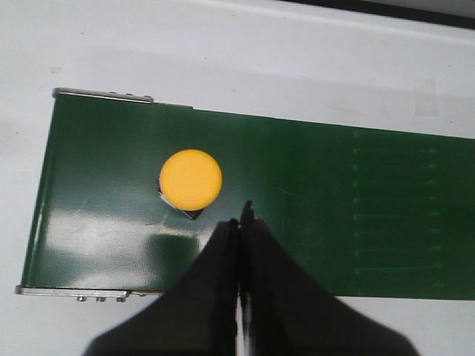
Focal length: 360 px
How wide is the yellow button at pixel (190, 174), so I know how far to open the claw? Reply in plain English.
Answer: Best guess: 3.4 centimetres.
